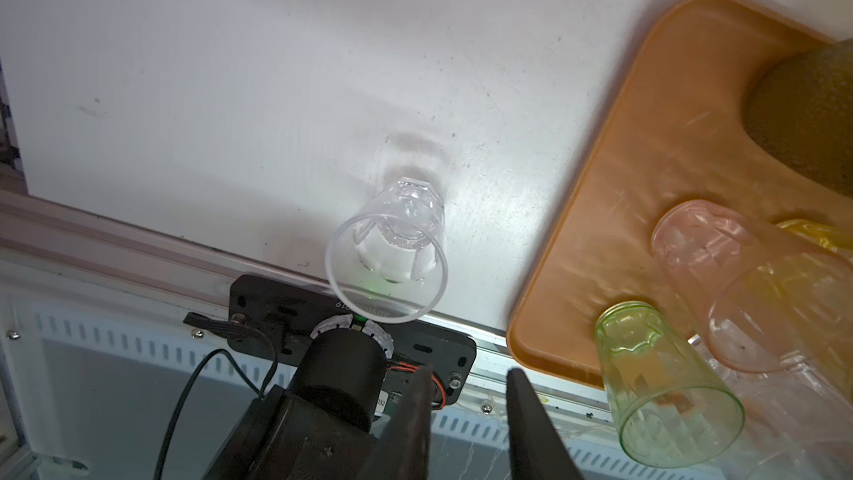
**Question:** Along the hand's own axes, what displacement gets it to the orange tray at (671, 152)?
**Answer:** 13.5 cm right, 2.0 cm up, 14.2 cm forward

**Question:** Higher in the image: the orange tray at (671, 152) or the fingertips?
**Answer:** the orange tray at (671, 152)

